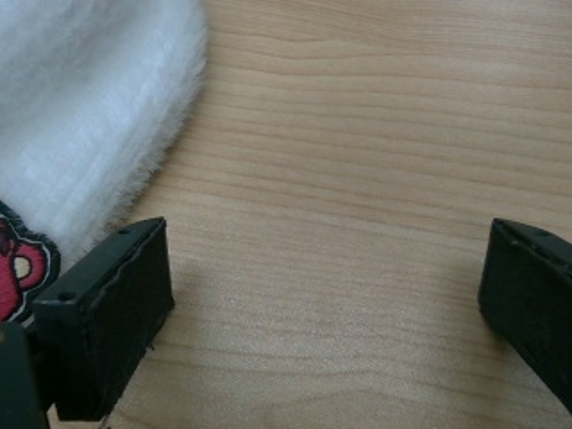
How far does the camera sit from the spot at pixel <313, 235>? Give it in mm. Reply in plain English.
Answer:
Somewhere near 109 millimeters.
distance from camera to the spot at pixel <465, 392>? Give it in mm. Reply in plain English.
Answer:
Somewhere near 89 millimeters.
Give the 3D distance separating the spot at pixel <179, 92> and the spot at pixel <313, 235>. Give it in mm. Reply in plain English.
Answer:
Estimated: 64 millimeters.
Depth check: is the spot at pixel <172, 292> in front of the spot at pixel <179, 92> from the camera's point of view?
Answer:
yes
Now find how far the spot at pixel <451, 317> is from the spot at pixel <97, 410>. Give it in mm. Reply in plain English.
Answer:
~80 millimeters
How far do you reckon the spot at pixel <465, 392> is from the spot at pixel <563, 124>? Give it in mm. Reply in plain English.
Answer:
Around 94 millimeters.
